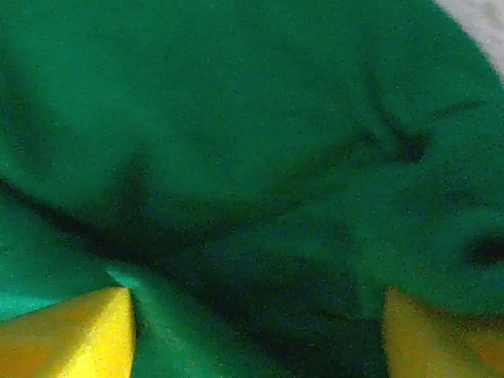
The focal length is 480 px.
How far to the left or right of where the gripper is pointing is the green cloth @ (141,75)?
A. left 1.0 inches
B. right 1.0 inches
A.
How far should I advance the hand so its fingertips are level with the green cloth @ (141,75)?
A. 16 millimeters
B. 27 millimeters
B.
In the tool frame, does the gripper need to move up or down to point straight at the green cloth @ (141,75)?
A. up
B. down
A.
